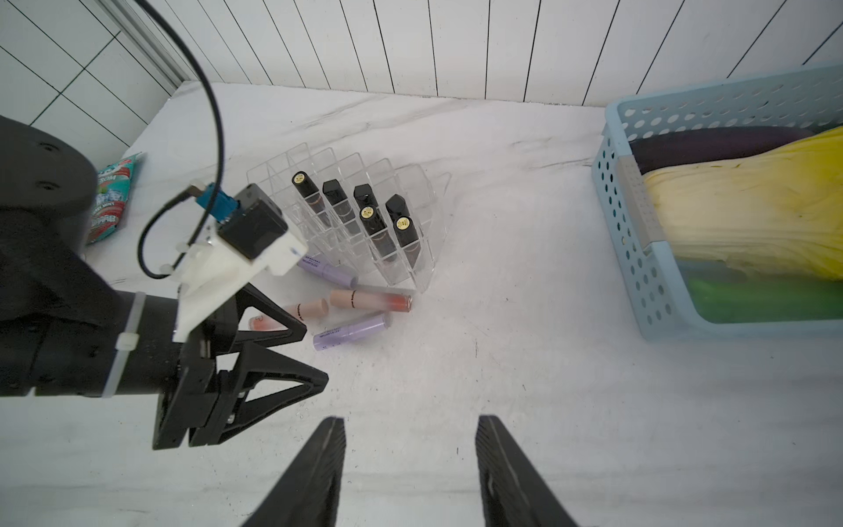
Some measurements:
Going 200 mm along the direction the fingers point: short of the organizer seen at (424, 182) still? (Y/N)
Y
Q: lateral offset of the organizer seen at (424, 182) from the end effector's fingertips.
Right: 17 mm
